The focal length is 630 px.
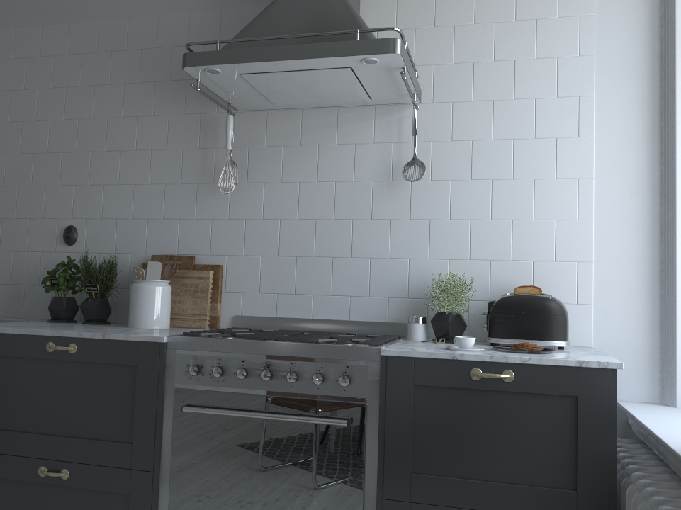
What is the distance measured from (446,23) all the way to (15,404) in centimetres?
232

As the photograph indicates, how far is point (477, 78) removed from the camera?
8.68 feet

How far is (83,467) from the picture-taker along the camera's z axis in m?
2.28

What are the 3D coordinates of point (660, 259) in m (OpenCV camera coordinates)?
(1.23, 0.02, 2.43)

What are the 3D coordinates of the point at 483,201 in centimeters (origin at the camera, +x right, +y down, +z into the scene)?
(59, -22, 260)

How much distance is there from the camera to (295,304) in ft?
9.09

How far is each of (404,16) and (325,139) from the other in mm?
629

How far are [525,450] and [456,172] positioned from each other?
3.89 ft

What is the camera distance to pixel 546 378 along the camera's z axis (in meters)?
1.91

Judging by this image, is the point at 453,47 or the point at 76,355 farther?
the point at 453,47

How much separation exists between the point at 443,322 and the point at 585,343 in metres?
0.57

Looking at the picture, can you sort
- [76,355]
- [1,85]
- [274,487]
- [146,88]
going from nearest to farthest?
[274,487], [76,355], [146,88], [1,85]

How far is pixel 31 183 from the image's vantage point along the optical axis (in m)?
3.16

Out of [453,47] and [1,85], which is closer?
[453,47]

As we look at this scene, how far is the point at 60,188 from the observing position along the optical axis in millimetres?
3110

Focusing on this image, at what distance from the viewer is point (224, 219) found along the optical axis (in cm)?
288

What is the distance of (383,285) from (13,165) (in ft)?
6.59

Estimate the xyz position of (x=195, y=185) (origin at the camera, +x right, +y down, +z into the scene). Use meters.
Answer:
(-0.68, -0.32, 2.93)

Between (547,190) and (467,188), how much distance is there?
0.32 m

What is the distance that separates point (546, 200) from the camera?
2544mm

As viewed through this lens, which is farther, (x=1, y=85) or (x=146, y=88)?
(x=1, y=85)

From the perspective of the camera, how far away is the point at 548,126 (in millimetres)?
2563

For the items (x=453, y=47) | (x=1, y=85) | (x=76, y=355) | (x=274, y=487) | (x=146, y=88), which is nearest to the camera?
(x=274, y=487)
